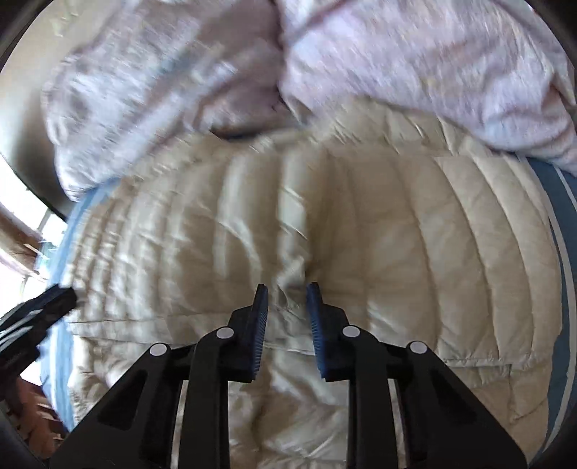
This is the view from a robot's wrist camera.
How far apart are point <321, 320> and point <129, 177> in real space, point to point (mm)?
Roughly 311 mm in a straight line.

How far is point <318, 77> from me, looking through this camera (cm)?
Close to 20.8 cm.

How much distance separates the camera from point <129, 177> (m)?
Somewhere near 0.249 m.

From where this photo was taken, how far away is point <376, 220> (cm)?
Roughly 13.7 cm from the viewpoint.

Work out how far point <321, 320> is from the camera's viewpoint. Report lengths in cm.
8.6 cm.

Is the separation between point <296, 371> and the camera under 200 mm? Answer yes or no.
Yes.

